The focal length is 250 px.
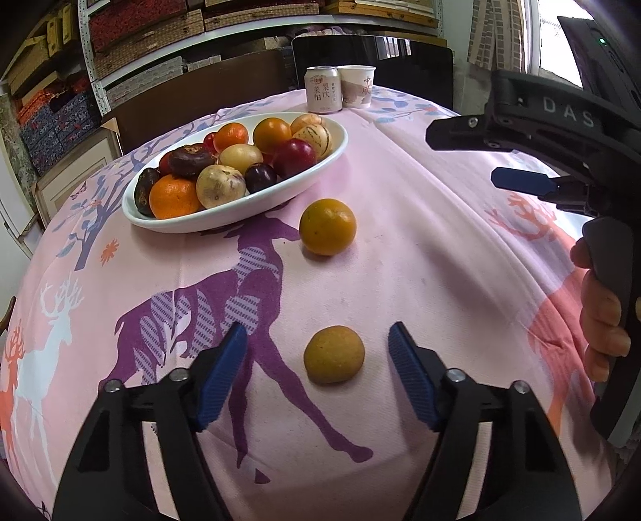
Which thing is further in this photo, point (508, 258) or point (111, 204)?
point (111, 204)

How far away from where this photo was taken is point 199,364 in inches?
3.14

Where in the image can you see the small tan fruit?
[333,354]

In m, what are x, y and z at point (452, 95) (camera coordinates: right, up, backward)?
(0.839, 1.037, -1.081)

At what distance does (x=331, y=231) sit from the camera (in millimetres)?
148

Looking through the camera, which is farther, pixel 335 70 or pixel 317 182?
pixel 335 70

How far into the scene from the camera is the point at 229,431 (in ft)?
0.33

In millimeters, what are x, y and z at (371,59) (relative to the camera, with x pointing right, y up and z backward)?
(574, 2147, -1866)

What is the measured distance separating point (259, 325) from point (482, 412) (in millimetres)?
122

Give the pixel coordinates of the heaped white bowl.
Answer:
(240, 209)

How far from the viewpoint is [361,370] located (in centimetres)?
11.8

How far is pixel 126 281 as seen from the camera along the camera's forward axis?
0.555ft

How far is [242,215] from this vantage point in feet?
0.56

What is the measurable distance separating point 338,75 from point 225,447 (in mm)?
499

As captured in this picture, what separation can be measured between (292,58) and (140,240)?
111.0cm

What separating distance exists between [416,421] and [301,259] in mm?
123

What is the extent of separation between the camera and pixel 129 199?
0.657ft

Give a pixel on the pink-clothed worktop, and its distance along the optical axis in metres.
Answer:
(421, 224), 0.180 metres

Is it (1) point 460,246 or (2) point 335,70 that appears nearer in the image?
(1) point 460,246

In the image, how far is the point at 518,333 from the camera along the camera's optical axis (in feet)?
0.36
